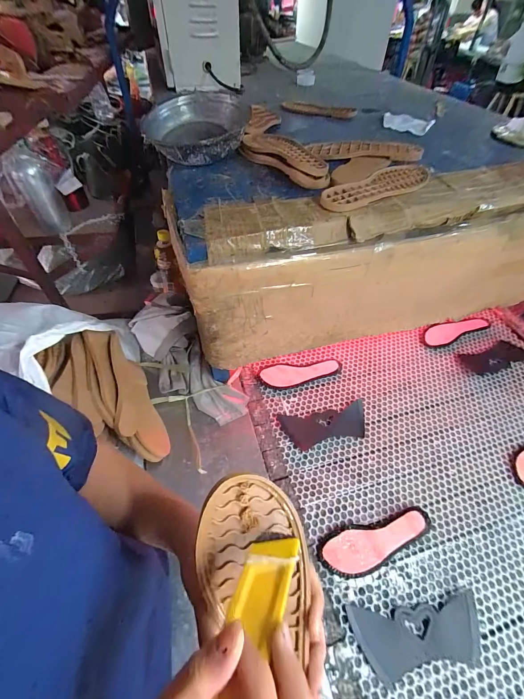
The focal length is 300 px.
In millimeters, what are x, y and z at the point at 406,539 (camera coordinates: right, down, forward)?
(274, 360, 560)

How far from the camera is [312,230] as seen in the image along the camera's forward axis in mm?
475

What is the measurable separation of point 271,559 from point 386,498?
1.675ft

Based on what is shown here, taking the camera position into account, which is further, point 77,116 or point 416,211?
point 77,116

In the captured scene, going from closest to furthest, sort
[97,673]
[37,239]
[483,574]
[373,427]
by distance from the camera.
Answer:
[97,673]
[483,574]
[373,427]
[37,239]

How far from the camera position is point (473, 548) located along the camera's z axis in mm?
559

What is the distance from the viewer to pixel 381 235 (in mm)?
489

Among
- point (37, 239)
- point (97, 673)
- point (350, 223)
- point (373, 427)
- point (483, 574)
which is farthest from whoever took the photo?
point (37, 239)

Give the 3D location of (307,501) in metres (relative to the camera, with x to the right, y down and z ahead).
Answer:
(0.093, 0.311, 0.606)

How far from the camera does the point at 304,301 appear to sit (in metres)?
0.572

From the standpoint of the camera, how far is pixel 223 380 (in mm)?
724

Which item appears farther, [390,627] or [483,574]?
[483,574]

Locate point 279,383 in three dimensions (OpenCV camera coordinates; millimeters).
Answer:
(46, 88, 776)

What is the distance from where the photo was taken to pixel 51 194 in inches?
30.49

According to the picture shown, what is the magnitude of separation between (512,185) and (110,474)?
81.6 cm

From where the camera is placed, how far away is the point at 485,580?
532 mm

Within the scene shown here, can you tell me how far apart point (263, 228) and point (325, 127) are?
0.619m

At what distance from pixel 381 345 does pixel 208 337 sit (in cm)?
52.5

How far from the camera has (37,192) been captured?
2.507ft

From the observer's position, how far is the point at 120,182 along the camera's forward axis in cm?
107.9

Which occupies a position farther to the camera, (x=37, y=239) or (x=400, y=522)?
(x=37, y=239)

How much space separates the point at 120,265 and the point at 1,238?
439 mm

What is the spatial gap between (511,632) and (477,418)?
40.4 cm
